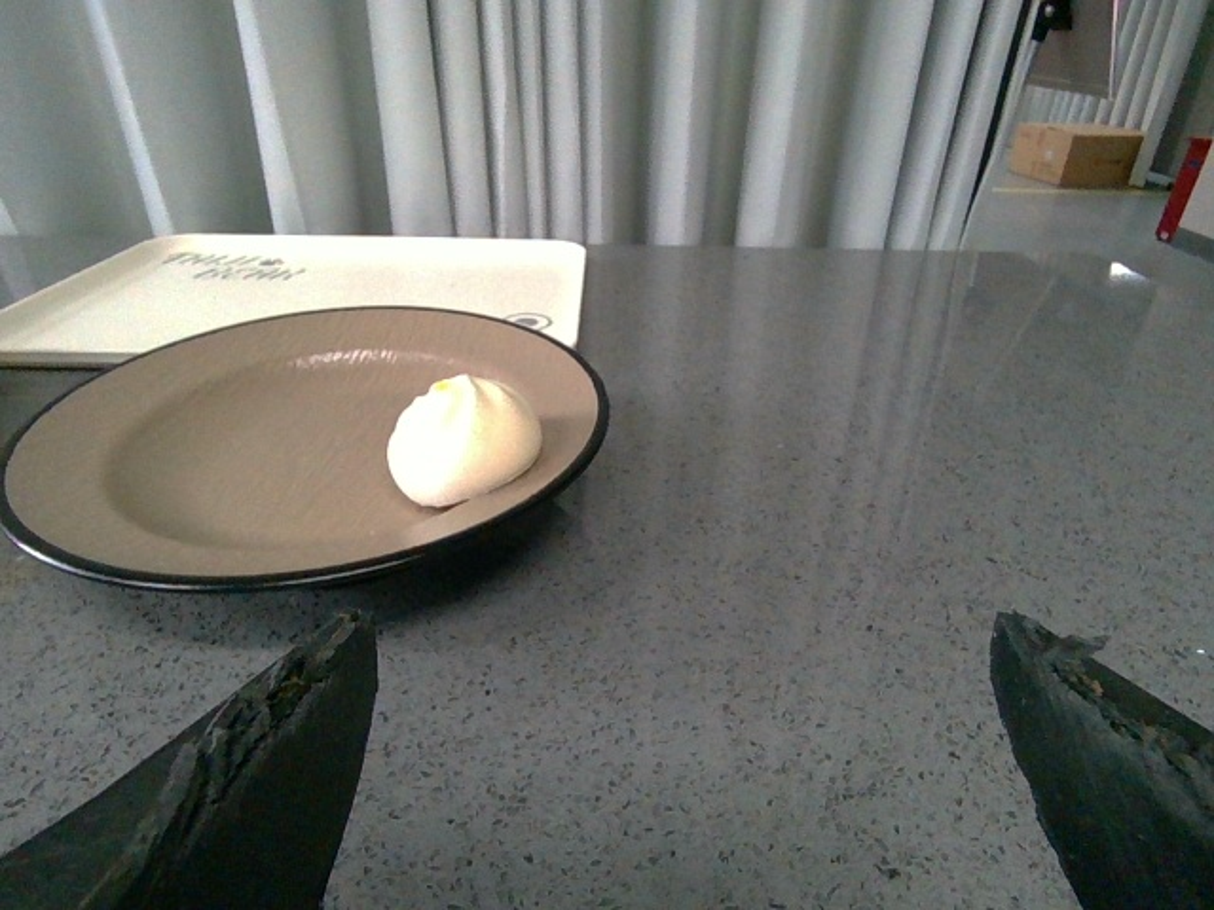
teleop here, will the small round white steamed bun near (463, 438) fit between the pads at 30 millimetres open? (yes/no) no
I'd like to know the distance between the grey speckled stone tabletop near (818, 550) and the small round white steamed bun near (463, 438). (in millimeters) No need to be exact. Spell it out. one hundred forty-nine millimetres
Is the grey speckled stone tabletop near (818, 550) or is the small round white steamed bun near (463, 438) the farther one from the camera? the grey speckled stone tabletop
